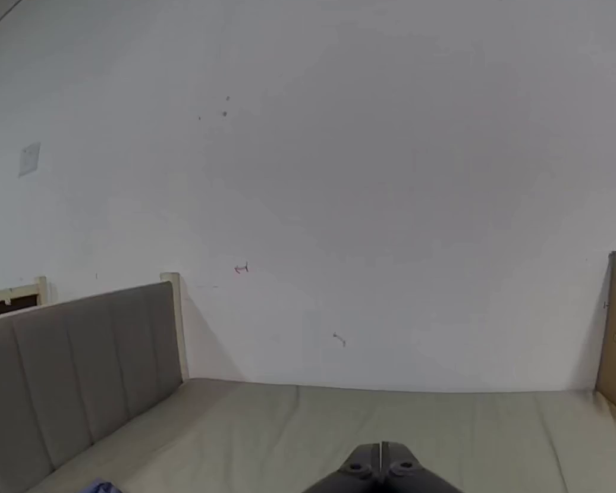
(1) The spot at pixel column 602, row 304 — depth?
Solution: ~831 mm
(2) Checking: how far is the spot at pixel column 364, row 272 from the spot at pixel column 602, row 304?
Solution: ~838 mm
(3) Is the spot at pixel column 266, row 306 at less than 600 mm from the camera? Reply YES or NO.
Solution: NO
